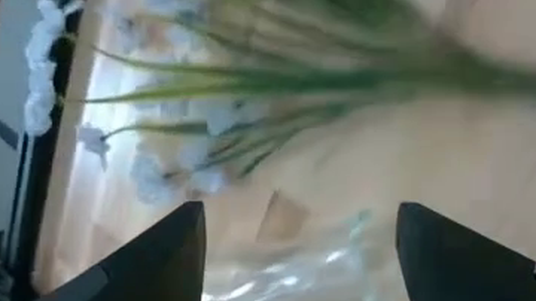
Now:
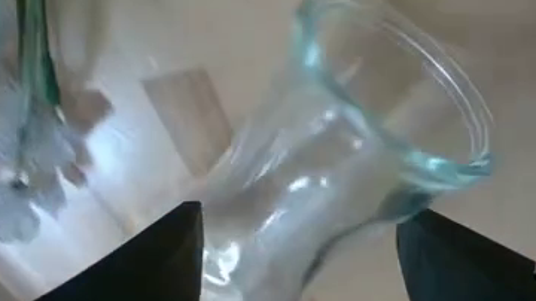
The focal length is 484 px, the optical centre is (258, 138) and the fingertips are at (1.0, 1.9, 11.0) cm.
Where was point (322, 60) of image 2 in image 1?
[359, 233]
